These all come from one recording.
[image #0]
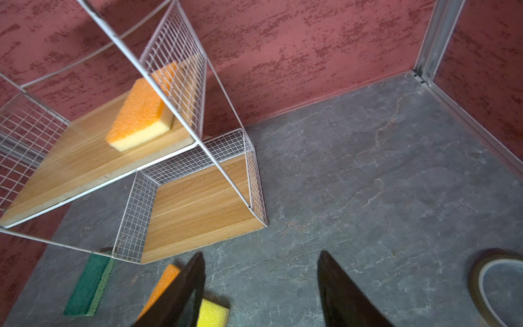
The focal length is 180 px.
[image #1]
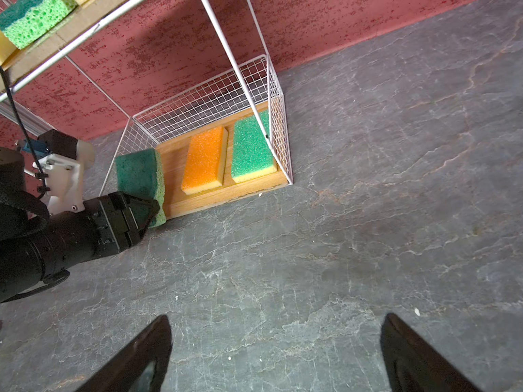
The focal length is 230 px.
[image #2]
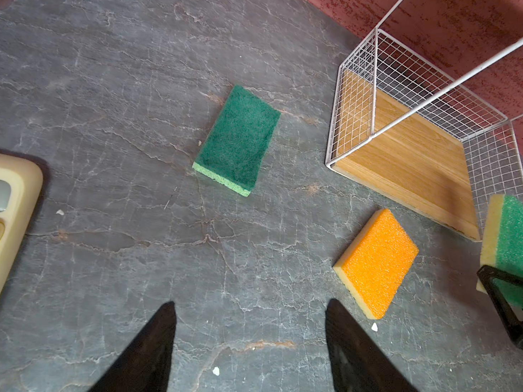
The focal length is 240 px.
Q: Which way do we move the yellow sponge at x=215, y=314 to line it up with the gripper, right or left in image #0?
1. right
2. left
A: 1. right
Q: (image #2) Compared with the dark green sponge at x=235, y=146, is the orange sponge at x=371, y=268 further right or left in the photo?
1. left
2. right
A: 2. right
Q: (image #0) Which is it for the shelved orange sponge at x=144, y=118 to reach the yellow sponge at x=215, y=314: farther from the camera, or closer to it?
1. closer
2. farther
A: 2. farther
